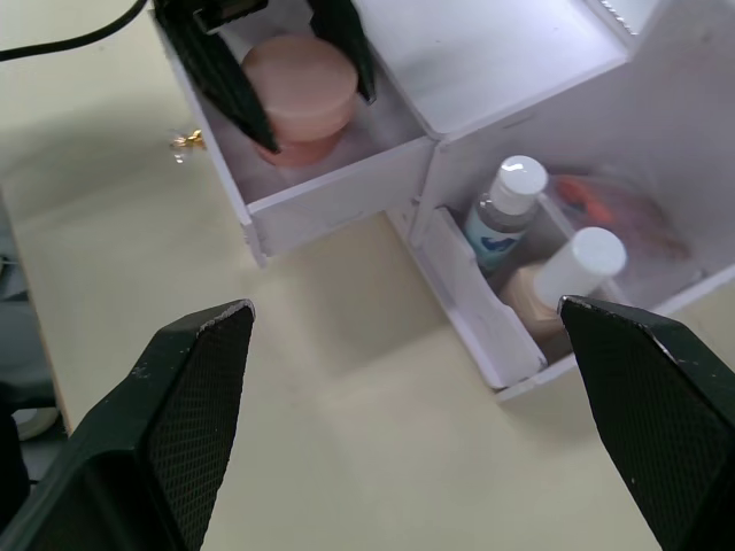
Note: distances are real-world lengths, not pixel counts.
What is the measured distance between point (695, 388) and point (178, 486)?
0.241 ft

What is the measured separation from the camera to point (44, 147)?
1.104 feet

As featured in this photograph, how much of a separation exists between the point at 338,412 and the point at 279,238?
0.378ft

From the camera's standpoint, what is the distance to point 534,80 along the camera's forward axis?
0.229m

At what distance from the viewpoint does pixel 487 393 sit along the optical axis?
284 mm

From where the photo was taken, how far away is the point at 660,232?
1.036 feet

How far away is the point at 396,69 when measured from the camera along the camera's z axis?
22.8cm

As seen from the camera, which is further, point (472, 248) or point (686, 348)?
point (472, 248)

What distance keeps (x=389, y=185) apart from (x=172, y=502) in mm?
197

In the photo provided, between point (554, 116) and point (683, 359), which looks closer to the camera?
point (683, 359)

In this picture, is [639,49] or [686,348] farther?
[639,49]

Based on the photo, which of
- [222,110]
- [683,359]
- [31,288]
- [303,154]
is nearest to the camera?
[683,359]

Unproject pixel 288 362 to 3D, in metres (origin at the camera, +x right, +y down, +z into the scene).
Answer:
(-0.050, 0.057, 0.285)

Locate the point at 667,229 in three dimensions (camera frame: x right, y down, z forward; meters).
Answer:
(0.210, -0.030, 0.316)

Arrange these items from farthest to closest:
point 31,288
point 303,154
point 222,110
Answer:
point 31,288 → point 303,154 → point 222,110

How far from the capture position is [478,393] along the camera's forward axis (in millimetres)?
284

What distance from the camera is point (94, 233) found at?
0.312m

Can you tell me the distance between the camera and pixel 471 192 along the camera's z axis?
0.269 metres

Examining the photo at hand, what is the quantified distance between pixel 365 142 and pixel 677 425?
0.719 ft

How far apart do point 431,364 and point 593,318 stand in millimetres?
206

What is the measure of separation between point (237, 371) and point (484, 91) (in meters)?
0.194

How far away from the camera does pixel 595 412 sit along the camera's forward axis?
8.8 centimetres

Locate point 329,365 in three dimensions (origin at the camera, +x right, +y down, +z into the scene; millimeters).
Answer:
(-25, 59, 286)
